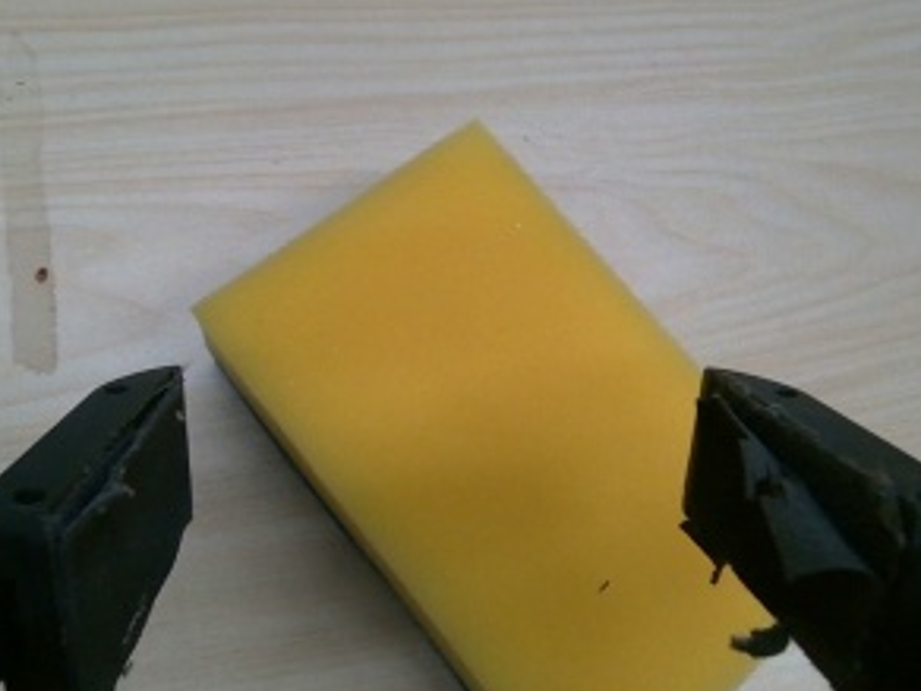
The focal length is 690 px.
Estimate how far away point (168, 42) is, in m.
0.176
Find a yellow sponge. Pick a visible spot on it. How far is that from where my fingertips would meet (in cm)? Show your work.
Where the fingertips would meet: pixel (440, 418), depth ≈ 11.4 cm
Yellow sponge: pixel (468, 383), depth ≈ 12.3 cm
Forward = object depth - fingertip depth = 12.3 - 11.4 = 0.9 cm
Right of the fingertips ≈ 0.6 cm
Down from the fingertips ≈ -0.6 cm
Distance = sqrt(forward^2 + right^2 + down^2) = sqrt(0.9^2 + 0.6^2 + (-0.6)^2) = 1.2 cm
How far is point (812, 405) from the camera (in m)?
0.084
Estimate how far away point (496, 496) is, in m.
0.118
